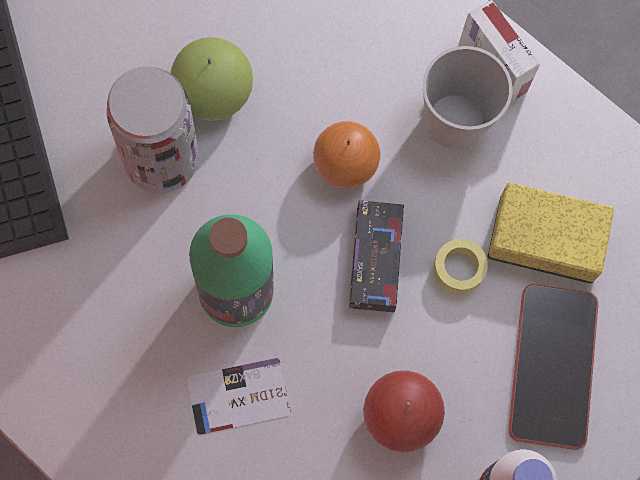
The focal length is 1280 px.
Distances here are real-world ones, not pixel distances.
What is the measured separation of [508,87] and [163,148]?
318 mm

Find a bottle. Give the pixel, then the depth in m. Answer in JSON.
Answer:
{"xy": [233, 269], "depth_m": 1.033}

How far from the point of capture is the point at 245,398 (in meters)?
1.152

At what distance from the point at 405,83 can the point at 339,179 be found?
13.8 centimetres

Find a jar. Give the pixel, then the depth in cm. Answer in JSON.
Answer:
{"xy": [153, 129], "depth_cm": 107.1}

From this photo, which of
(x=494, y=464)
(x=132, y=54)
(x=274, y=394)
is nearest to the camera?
(x=494, y=464)

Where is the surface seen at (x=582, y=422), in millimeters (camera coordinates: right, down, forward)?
(236, 164, 1147)

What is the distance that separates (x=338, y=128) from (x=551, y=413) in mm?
323

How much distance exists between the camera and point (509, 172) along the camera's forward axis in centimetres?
122.1

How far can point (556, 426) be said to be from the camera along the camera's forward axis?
1145 mm

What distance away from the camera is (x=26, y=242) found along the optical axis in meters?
1.173

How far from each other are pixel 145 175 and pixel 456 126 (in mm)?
284

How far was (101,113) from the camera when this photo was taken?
4.023ft

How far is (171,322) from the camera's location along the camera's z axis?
1.170 m

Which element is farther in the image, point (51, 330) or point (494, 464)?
point (51, 330)

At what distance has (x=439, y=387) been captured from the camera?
1.160 meters

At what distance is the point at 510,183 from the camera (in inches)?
46.37

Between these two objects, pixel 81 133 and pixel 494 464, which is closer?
pixel 494 464

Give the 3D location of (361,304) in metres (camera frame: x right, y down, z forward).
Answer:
(0.038, 0.059, 1.160)
